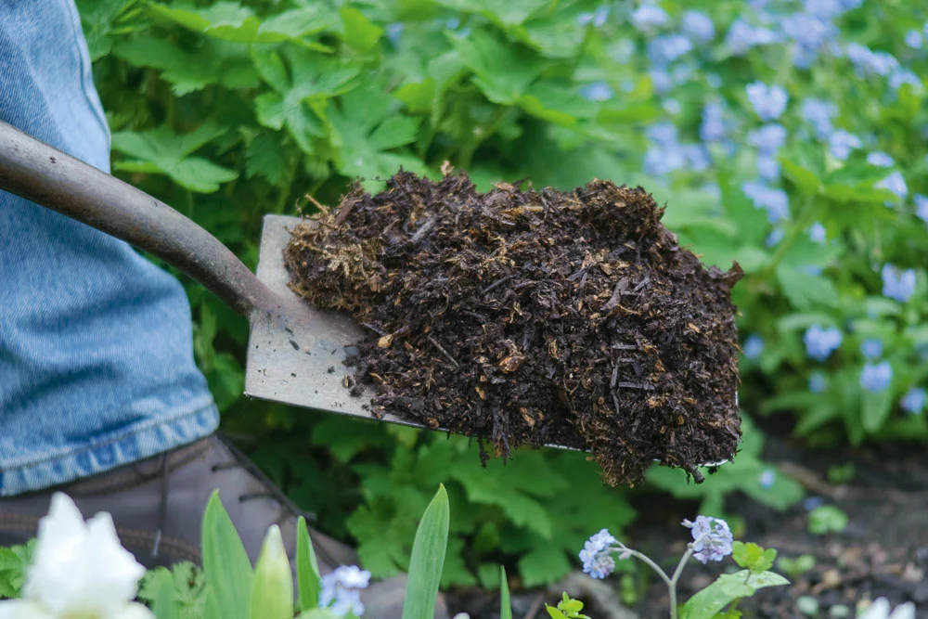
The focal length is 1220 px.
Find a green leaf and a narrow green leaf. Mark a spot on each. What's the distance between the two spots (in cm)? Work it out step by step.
Green leaf: at (174, 156), depth ≈ 76.8 cm
Narrow green leaf: at (306, 568), depth ≈ 58.9 cm
Difference in the image plane ≈ 24.6 cm
Depth difference = 76.8 - 58.9 = 17.9 cm
Total distance = sqrt(difference in the image plane^2 + depth difference^2) = sqrt(24.6^2 + 17.9^2) = 30.4 cm
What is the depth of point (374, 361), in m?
0.68
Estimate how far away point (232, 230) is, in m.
0.81
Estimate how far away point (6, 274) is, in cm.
68.2
